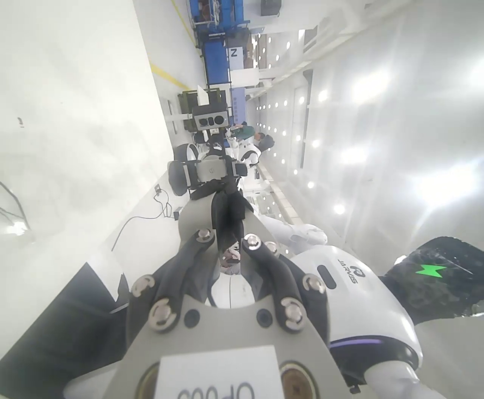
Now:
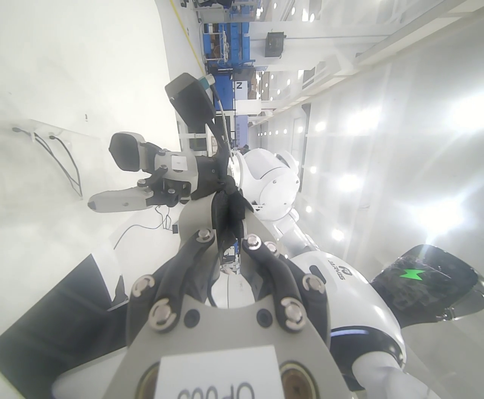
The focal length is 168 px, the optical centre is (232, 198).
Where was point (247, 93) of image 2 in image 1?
[242, 62]
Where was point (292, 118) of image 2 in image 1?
[292, 87]
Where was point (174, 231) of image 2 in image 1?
[175, 218]
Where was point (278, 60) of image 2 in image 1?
[276, 19]
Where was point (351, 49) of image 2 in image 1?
[358, 0]
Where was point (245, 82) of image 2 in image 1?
[240, 48]
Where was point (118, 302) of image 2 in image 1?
[120, 304]
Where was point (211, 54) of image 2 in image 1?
[200, 16]
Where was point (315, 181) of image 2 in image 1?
[317, 157]
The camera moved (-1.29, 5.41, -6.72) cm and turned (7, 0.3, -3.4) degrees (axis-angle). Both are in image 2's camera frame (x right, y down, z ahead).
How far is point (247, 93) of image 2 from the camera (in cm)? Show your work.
Same point in image 1: (242, 62)
Lens distortion: small
With the camera's turn undone = (242, 62) rotated by (-7, -0.3, 3.4) degrees = (247, 94)
Disparity in y = 94 − 93 = 1 px, too small to triangulate
Depth by eye ≈ 589.8 cm
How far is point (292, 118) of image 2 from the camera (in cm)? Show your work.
Same point in image 1: (292, 87)
Lens distortion: small
With the camera's turn undone = (292, 87) rotated by (-7, -0.3, 3.4) degrees = (292, 118)
Disparity in x = 292 − 292 = 0 px, too small to triangulate
Depth by eye ≈ 625.0 cm
